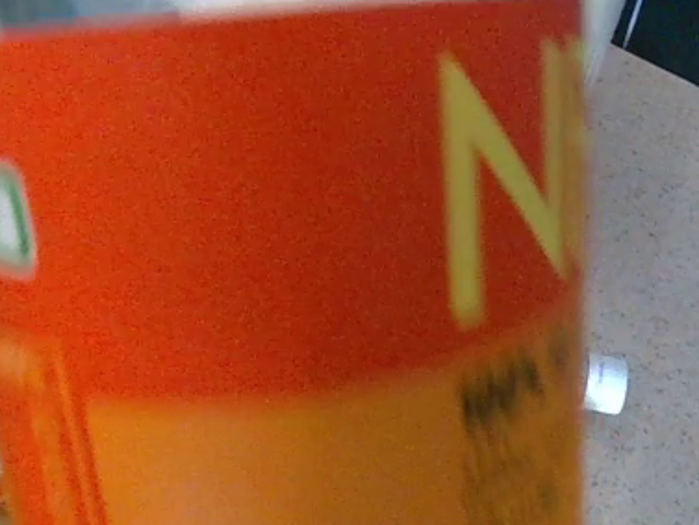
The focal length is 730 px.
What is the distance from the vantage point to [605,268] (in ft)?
1.59

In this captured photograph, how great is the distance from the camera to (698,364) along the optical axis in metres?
0.44

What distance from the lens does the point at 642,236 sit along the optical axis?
50.2 centimetres

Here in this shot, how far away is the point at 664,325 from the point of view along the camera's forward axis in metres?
0.46

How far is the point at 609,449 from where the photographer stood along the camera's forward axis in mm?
411

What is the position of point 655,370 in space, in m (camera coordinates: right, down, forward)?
(0.183, 0.064, 0.440)

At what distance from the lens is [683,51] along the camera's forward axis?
0.59m

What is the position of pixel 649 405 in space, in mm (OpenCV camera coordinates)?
(174, 82, 427)

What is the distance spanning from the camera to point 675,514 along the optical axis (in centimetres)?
38.8

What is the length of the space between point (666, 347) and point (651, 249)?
77 mm

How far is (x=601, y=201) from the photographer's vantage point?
52.2 centimetres

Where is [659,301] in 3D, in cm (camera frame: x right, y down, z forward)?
(19.8, 2.5, 46.9)

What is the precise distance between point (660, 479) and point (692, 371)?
7.4cm

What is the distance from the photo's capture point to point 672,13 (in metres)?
0.58
